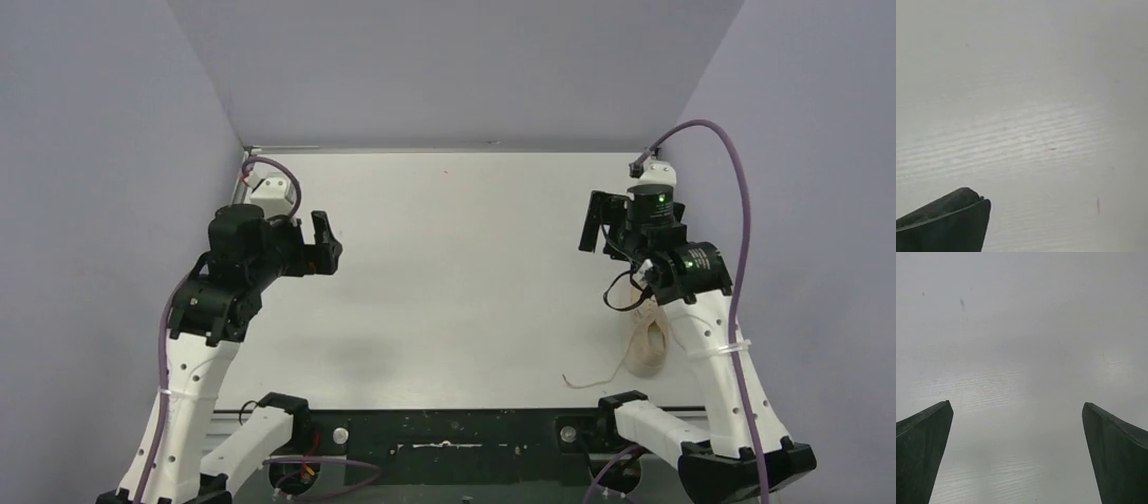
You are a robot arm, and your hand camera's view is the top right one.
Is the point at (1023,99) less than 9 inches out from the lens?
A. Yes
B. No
B

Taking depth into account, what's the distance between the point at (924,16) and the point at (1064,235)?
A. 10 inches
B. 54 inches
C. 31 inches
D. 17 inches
A

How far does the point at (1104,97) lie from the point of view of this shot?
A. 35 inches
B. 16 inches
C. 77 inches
B

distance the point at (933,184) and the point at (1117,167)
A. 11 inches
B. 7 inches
B

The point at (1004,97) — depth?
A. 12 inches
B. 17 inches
B

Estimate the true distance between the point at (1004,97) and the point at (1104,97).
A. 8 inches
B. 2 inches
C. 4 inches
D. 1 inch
C

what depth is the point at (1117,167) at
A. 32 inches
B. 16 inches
B

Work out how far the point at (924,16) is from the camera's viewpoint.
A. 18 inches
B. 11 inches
A

